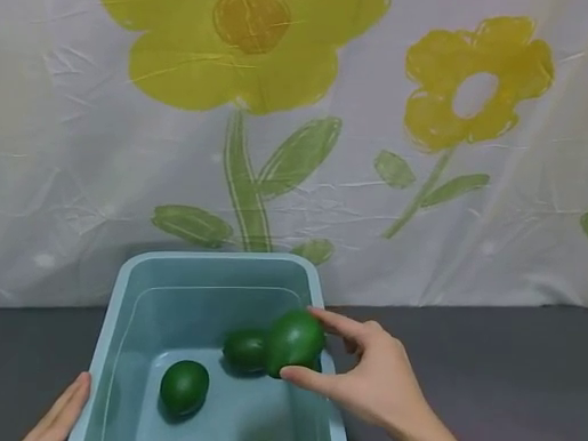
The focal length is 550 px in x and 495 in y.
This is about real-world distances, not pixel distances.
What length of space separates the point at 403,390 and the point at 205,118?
36.0cm

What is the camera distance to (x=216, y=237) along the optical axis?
2.458ft

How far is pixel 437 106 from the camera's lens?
62.1cm

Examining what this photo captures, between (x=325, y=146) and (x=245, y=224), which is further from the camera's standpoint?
(x=245, y=224)

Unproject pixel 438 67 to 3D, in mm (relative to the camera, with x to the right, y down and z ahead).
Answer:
(157, -185, 594)

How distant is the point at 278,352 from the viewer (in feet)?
1.70

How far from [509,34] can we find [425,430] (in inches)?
17.20

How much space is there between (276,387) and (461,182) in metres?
0.38

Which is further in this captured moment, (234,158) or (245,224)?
(245,224)

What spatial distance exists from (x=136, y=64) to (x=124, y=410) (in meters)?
0.44

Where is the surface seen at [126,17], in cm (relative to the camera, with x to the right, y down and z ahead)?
(-15.6, -21.0, 50.2)

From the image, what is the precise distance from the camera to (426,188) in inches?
27.93

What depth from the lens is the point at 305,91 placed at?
0.59 meters

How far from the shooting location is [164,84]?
559 mm

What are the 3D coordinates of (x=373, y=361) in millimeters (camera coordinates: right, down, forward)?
(69, 136, 487)

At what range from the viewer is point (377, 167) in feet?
2.23

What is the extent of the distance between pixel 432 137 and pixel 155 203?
0.35 meters

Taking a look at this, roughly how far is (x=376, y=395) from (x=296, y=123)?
33.3 centimetres

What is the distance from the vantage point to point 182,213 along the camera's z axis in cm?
70.0

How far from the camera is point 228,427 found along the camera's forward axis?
0.66 metres
